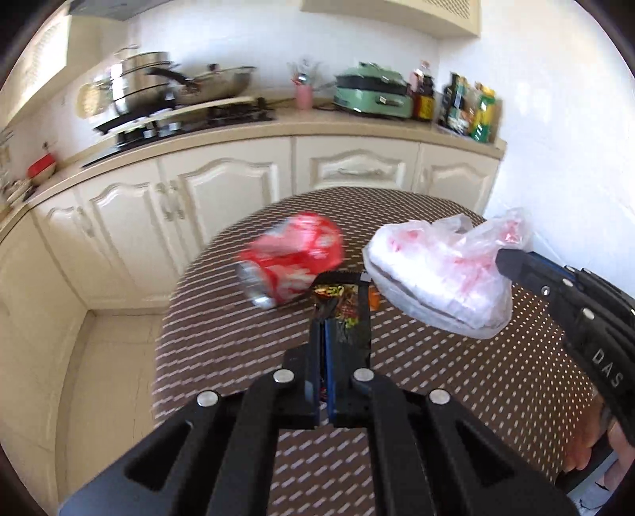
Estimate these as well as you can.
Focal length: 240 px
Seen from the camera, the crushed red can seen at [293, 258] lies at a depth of 22 cm.
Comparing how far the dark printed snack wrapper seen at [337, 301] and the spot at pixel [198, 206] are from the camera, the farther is the spot at pixel [198, 206].
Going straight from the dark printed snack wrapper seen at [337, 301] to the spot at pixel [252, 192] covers 66 cm.
